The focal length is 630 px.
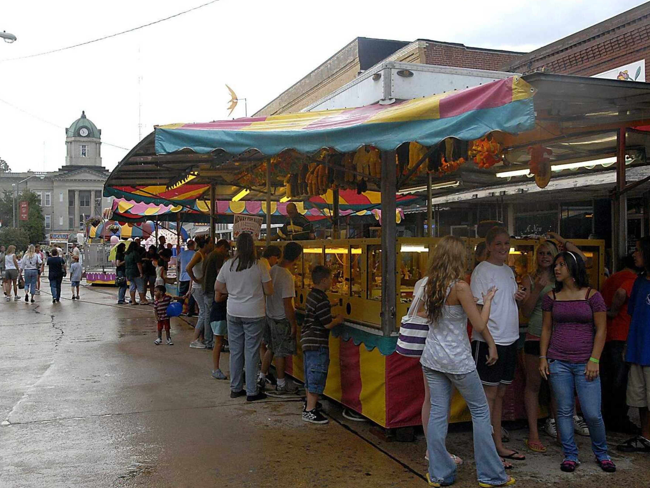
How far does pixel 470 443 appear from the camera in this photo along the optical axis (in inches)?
213

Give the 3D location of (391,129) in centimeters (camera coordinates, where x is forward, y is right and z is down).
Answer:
(461, 48, -83)

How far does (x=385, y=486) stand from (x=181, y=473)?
1514mm

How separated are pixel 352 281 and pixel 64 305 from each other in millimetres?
14835

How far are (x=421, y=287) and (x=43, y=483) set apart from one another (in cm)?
306

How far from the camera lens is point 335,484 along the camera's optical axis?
14.8 feet

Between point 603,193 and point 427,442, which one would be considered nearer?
point 427,442

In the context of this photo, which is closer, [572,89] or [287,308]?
[572,89]

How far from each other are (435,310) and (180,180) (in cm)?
661

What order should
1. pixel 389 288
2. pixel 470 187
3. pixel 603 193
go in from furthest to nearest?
pixel 603 193, pixel 470 187, pixel 389 288

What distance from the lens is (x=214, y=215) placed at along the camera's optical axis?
39.1ft

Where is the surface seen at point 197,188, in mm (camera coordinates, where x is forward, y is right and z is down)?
(12292, -2481, -1076)

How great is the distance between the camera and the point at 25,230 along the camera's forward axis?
64993 mm

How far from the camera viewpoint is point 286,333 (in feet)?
22.9

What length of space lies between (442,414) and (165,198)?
29.8 ft

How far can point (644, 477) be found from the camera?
4638 millimetres

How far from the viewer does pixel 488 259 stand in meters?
4.97

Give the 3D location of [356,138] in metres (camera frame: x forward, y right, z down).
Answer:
(4.72, 0.23, -0.78)

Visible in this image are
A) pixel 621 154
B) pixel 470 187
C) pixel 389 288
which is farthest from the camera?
pixel 470 187

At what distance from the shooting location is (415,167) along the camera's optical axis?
5606 mm

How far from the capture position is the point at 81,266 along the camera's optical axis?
2090 cm

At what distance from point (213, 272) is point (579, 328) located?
5.57 meters
